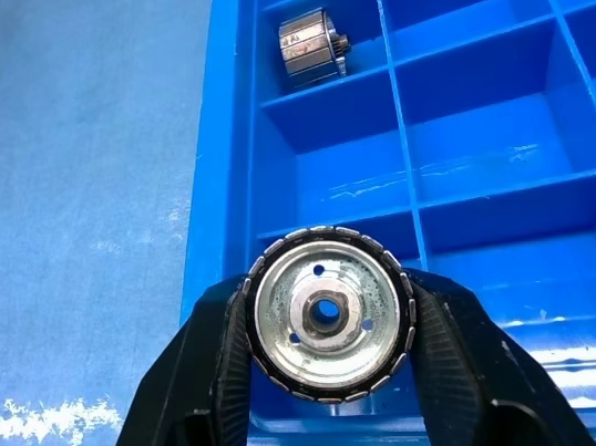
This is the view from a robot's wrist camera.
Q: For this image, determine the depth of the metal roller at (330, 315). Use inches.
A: 3.9 in
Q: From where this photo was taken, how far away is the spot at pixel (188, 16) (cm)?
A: 28.7 cm
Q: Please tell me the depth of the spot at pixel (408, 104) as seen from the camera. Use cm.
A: 17.1 cm
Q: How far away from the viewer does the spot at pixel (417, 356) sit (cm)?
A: 9.4 cm
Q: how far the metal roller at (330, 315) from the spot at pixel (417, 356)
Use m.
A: 0.020 m
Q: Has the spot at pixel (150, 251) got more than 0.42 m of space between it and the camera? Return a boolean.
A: false
